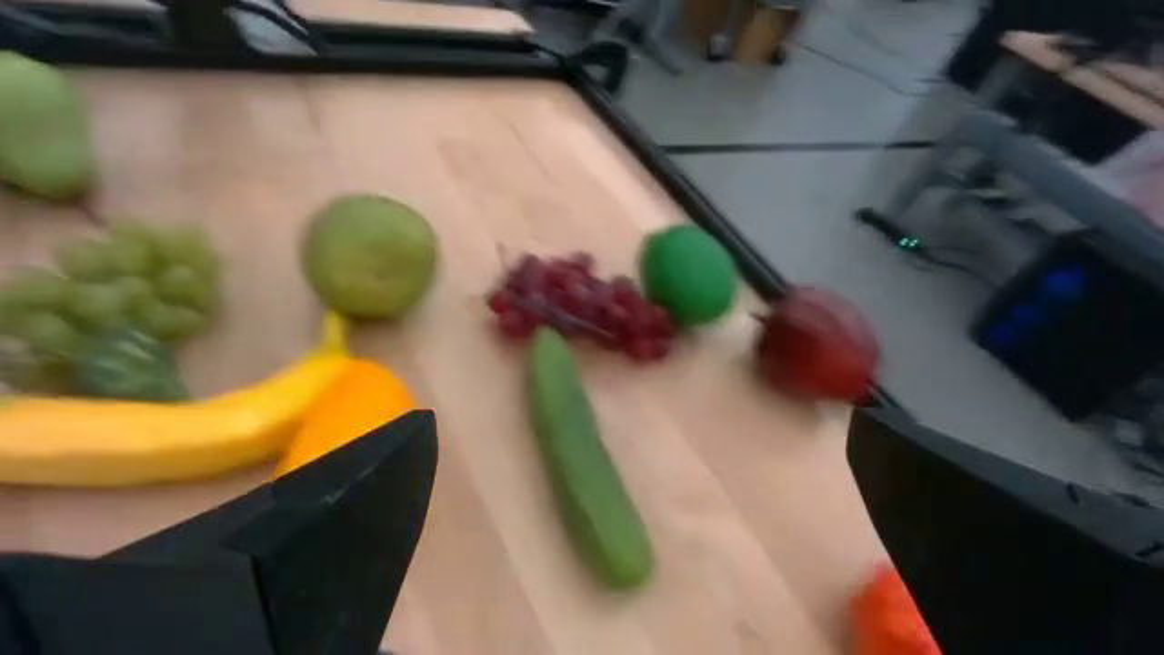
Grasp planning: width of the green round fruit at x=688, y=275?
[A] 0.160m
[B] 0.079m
B
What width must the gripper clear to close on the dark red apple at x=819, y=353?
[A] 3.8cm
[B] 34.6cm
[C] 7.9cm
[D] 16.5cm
C
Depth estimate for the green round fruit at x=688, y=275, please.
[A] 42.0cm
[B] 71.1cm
A
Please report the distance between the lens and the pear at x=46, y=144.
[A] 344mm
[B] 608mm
A
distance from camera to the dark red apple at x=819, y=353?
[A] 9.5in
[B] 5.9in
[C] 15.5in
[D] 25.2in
C
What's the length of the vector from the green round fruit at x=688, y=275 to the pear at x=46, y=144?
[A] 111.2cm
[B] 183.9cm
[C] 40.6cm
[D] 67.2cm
C
